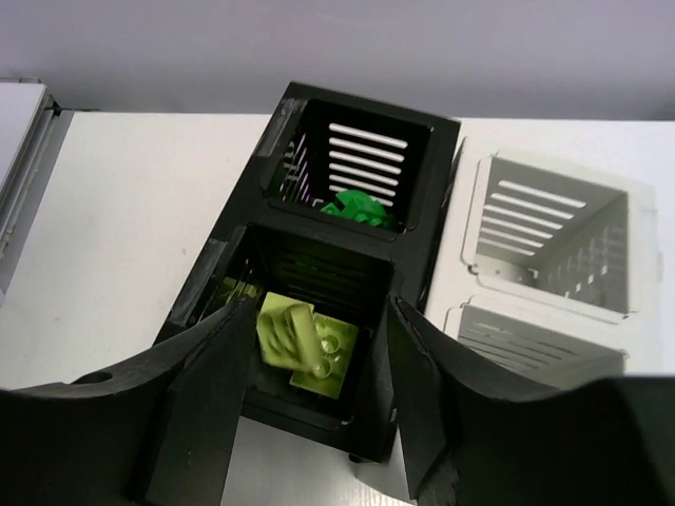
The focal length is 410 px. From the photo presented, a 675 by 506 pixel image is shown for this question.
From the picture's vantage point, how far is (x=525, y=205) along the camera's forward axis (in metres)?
0.254

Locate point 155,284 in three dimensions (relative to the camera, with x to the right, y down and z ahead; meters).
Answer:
(-0.146, 0.020, 0.329)

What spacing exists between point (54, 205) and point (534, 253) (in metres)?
0.398

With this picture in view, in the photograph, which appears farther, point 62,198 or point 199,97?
point 199,97

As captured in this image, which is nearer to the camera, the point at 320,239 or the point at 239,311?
the point at 239,311

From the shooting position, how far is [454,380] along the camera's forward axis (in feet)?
0.248

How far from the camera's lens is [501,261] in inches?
12.51

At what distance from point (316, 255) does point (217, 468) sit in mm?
127

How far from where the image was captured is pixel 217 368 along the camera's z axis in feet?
0.336

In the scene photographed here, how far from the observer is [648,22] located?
370mm

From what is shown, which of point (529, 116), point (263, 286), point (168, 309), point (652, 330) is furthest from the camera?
point (529, 116)

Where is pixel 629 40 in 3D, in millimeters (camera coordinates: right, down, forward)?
(274, -206, 385)

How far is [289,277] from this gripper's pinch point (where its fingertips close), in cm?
10.8

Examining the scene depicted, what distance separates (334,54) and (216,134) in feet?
0.451

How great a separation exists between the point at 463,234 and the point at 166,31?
337mm

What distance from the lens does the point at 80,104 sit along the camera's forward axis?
1.461 ft

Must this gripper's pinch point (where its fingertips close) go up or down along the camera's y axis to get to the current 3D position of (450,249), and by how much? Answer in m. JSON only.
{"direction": "up", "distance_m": 0.021}

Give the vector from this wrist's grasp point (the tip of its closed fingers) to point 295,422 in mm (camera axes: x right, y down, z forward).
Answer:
(-11, 49, 16)

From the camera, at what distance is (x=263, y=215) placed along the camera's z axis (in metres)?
0.208

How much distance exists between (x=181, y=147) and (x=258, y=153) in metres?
0.201

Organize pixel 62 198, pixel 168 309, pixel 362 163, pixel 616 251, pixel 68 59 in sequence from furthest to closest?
pixel 68 59 → pixel 62 198 → pixel 168 309 → pixel 362 163 → pixel 616 251

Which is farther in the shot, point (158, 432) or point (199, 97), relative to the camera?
point (199, 97)

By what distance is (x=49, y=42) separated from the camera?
38.2cm

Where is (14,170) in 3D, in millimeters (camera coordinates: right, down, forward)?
(-299, -82, 377)

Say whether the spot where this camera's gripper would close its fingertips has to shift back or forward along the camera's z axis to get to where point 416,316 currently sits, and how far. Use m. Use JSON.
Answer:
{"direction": "back", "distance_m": 0.028}

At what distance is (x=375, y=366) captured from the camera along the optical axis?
0.579 feet

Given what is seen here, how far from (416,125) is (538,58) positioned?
0.821 feet
